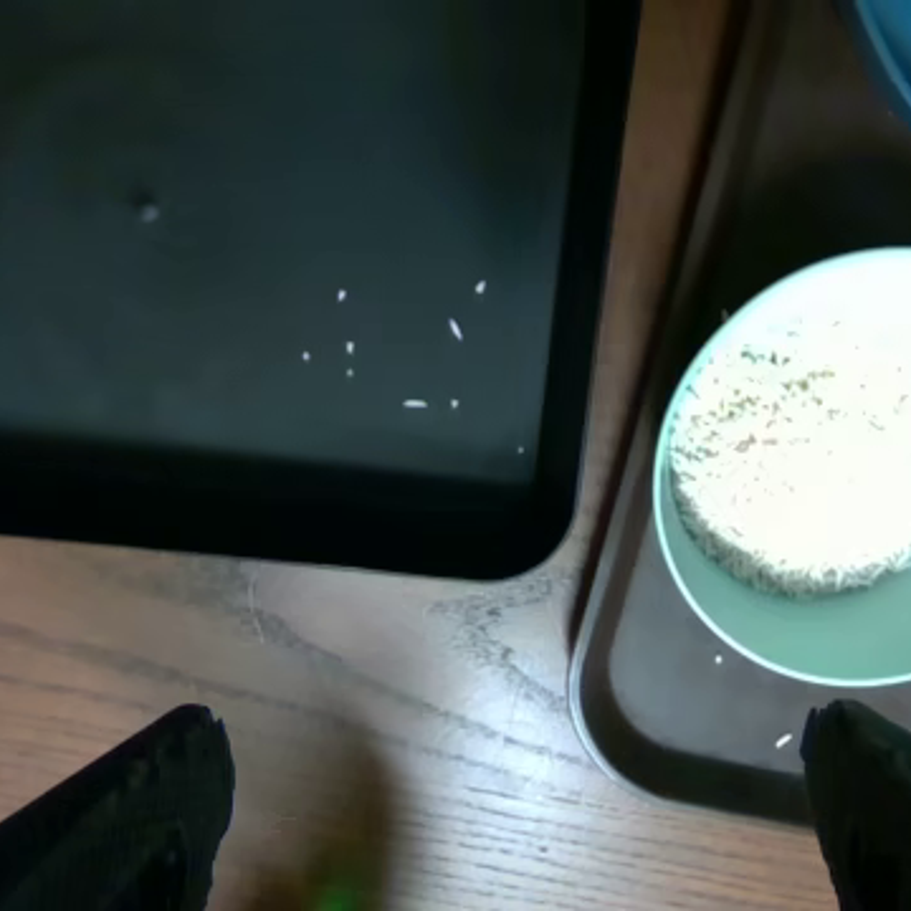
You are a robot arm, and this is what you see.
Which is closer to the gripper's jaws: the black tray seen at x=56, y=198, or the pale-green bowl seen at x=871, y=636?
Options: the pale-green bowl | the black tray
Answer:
the pale-green bowl
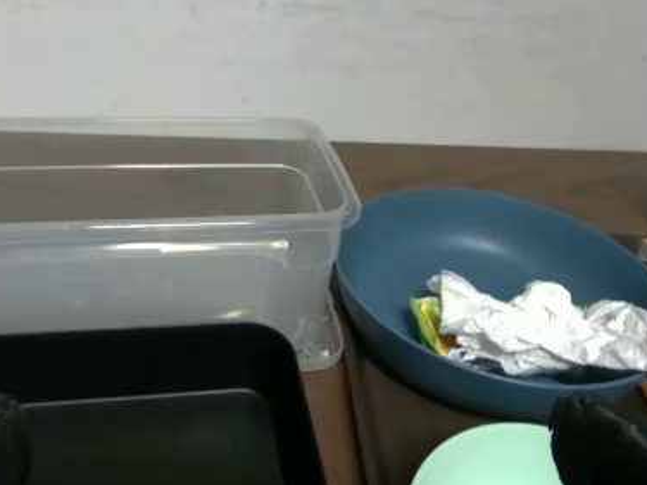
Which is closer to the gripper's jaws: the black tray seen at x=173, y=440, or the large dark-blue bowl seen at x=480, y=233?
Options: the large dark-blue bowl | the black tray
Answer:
the black tray
